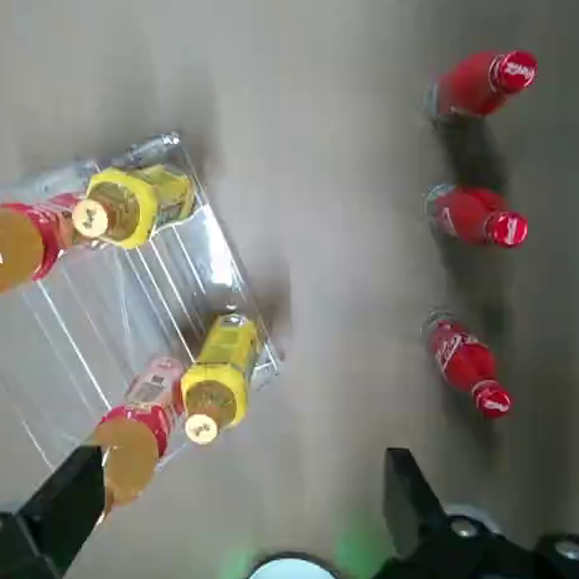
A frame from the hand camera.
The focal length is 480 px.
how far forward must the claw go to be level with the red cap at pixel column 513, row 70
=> approximately 8.5 in
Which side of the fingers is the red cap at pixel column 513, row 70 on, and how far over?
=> 7.0 in to the right
